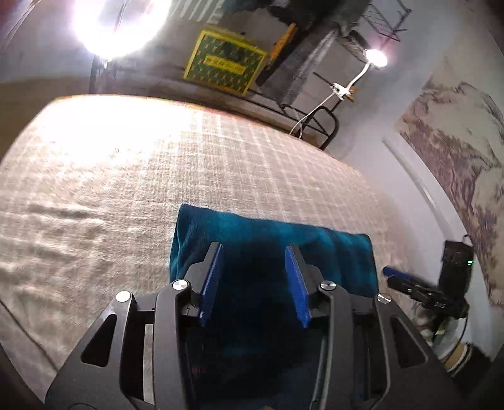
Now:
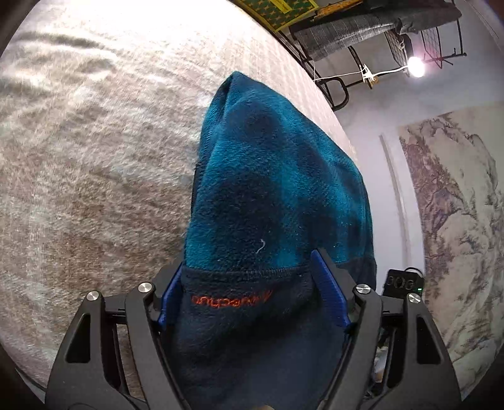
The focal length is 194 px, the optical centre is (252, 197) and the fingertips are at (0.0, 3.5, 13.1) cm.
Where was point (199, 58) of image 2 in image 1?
[159, 194]
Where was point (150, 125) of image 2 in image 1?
[139, 265]
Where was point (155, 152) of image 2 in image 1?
[147, 281]
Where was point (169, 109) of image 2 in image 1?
[148, 249]
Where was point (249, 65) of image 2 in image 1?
[204, 172]
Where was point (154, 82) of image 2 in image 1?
[133, 232]
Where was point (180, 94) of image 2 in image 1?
[152, 234]
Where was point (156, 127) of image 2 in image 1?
[143, 265]
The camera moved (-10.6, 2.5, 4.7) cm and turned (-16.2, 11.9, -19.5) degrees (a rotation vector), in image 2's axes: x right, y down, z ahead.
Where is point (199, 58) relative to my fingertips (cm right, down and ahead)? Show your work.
In image 1: (159, 194)
Lens distortion: significant, but it mostly cancels in the depth
Without the rotation = (159, 194) rotated by (16.2, -11.9, 19.5) degrees = (112, 87)
Parallax in x = 112 − 199 = -87 px
Pixels from centre = 112 − 252 = -140 px
Depth = (focal length × move right − pixels from centre × move ahead) / parallax = (194 × (-10.6) − (-140) × 4.7) / (-87) = (-2056.4 − (-658)) / (-87) = -1398.4 / (-87) = 16.1 cm
Right of the camera ≈ -5.6 cm
Down from the camera ≈ -14.6 cm
From the fingertips = (right, down, depth) − fingertips = (-5.6, -14.6, 16.1) − (0.0, 3.5, 13.1) = (-5.6, -18.1, 3.0) cm
If I closed now, would that point be between the fingertips? no
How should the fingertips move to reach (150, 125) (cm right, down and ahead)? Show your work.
In image 1: (139, 265)
Lens distortion: too large to triangulate
Estimated depth ≈ 11.5 cm
Right of the camera ≈ -7.1 cm
Down from the camera ≈ -5.0 cm
From the fingertips = (right, down, depth) − fingertips = (-7.1, -5.0, 11.5) − (0.0, 3.5, 13.1) = (-7.1, -8.5, -1.6) cm
If I closed now, would that point be between the fingertips? no
